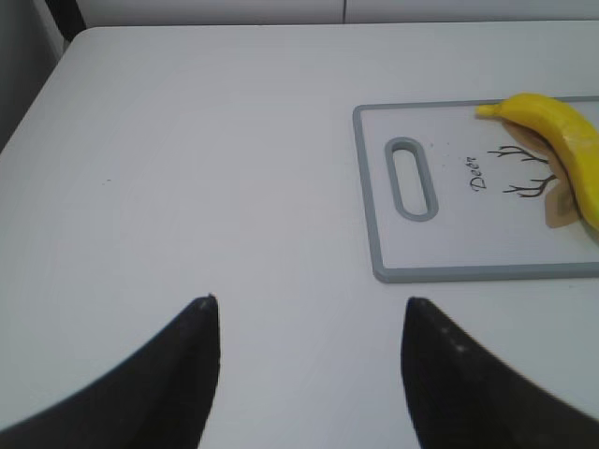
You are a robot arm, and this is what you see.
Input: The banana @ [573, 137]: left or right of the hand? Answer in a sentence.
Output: Compared with the jaws, the banana @ [573, 137] is off to the right.
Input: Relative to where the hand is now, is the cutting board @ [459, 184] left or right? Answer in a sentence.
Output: Horizontally, the cutting board @ [459, 184] is offset from the gripper to the right.
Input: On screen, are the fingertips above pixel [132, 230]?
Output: No.
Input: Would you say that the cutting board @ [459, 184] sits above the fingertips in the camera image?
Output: Yes.
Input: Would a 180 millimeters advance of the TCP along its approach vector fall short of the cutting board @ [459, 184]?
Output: yes
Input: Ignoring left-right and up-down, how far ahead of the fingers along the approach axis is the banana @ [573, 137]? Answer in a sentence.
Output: The banana @ [573, 137] lies ahead of the gripper tips, along the gripper axis, by 13.2 inches.
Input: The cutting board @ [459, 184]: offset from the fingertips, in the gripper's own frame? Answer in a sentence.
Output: It's 5.8 inches to the right, 2.4 inches down and 12.9 inches forward.
